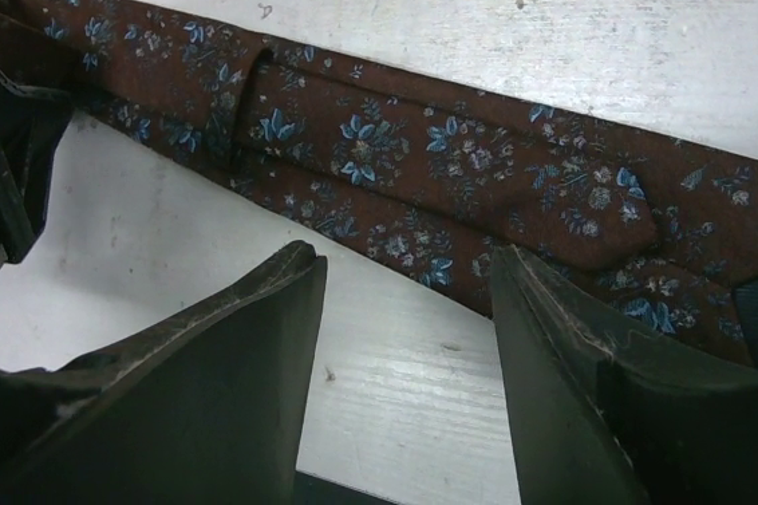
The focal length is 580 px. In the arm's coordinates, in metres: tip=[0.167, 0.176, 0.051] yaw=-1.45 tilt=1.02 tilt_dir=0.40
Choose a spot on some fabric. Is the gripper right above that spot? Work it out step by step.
Fabric: at (430, 169)
Going straight down, the gripper lands at: (460, 249)
Error right in the image ≈ -0.010 m
Error up in the image ≈ 0.026 m
Image right, in the arm's axes = (cos(yaw), sin(yaw)) = (cos(-1.45), sin(-1.45)) = (0.121, -0.993)
Image up, in the arm's axes = (-sin(yaw), cos(yaw)) = (0.993, 0.121)
Move = error right · image right + error up · image up = -0.010 · (0.121, -0.993) + 0.026 · (0.993, 0.121) = (0.025, 0.013) m
New position = tip + move = (0.167, 0.176) + (0.025, 0.013) = (0.192, 0.189) m
Length of the move = √(0.025² + 0.013²) = 0.028 m
Lined up (within 0.02 m)? 0.028 ≥ 0.02, so no
